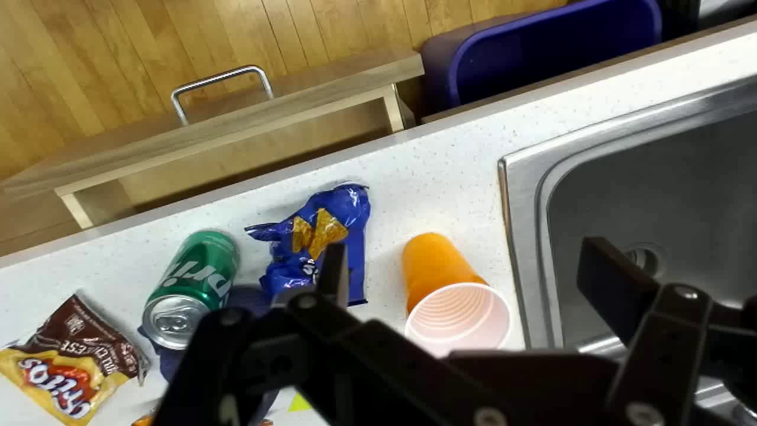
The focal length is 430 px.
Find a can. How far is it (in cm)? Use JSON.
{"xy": [190, 293], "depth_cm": 33.6}
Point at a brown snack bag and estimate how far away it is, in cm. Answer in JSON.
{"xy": [77, 358], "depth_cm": 45.2}
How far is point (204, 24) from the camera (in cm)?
107.1
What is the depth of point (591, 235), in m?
0.516
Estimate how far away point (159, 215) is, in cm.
41.5
